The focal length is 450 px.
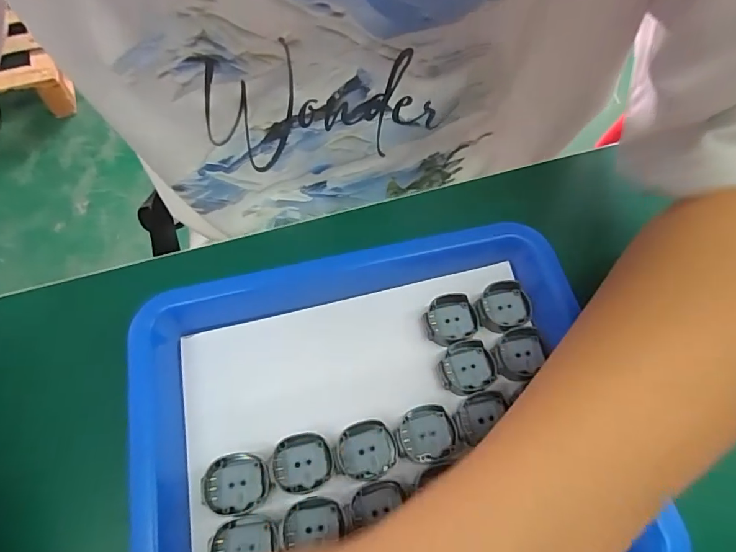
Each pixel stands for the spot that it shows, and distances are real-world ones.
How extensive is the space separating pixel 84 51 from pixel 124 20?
0.082 ft

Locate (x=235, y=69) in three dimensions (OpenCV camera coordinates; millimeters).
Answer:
(-67, -105, 228)

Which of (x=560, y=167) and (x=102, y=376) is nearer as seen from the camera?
(x=102, y=376)

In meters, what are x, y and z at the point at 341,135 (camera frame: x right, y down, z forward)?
(-0.016, -0.083, 0.265)

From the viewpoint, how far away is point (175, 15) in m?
0.202

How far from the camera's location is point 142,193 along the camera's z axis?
3.897ft

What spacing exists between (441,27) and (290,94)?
0.084 m

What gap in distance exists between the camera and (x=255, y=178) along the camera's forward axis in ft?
0.909

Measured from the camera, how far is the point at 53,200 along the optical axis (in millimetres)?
1179

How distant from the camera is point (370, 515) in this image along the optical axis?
0.647 feet

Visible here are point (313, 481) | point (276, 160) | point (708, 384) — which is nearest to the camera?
point (708, 384)

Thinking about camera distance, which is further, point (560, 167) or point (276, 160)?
point (560, 167)

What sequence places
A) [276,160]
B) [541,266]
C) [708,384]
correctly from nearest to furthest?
[708,384], [541,266], [276,160]

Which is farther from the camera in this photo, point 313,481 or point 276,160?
point 276,160

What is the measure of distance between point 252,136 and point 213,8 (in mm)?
73

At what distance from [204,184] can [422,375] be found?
166 mm

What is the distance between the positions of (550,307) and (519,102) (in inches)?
4.84

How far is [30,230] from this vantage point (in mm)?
1119

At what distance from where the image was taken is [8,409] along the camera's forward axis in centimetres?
24.1

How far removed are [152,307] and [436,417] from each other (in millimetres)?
149

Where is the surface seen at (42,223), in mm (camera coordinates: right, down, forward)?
(-828, -133, 1139)

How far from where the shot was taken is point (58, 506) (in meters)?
0.234

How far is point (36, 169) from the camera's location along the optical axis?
121.5cm
